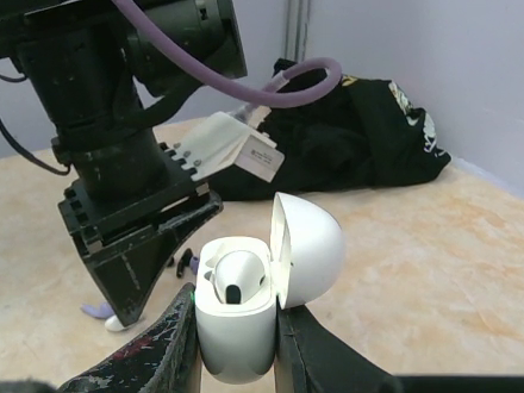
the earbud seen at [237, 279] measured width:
1.4 centimetres.
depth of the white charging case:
11.1 centimetres.
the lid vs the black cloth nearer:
The lid.
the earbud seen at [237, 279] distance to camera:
11.5 centimetres.
